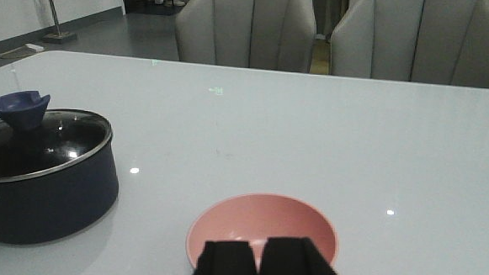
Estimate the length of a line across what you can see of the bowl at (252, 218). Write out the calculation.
Real span ≈ 13.0 cm
Edges: (189, 230), (333, 230)
Span in the image = 333 - 189 = 144 px
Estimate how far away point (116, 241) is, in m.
0.451
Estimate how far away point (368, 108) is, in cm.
75.5
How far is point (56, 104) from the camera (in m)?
0.794
